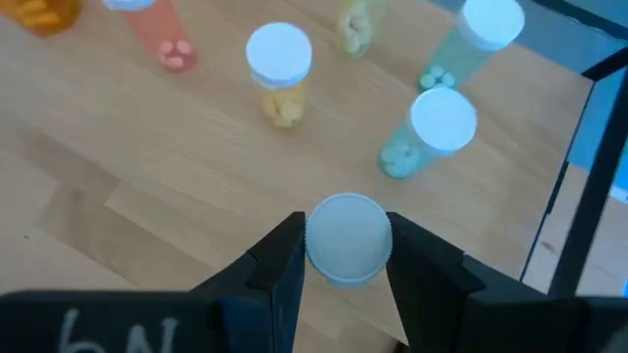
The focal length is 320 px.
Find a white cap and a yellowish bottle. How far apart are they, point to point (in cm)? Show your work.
White cap: at (278, 45), depth ≈ 12.8 cm
Yellowish bottle: at (46, 16), depth ≈ 18.5 cm
Gap in the image plane ≈ 15.0 cm
Depth gap = 18.5 - 12.8 = 5.7 cm
Straight-line distance = √(gap in the image plane² + depth gap²) = √(15.0² + 5.7²) = 16.0 cm
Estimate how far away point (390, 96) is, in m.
0.193
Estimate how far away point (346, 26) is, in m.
0.182
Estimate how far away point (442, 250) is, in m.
0.075
